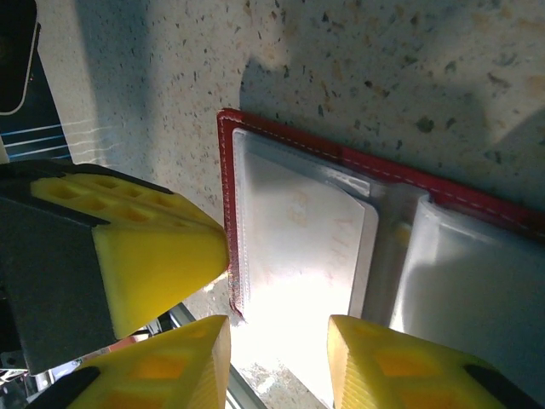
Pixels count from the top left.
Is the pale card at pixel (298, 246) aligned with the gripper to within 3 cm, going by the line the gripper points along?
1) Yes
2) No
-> 1
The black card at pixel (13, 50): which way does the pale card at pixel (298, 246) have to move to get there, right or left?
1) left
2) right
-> 1
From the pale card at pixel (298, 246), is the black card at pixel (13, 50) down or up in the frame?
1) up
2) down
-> 1
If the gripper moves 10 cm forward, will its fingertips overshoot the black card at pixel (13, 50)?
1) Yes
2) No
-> 1
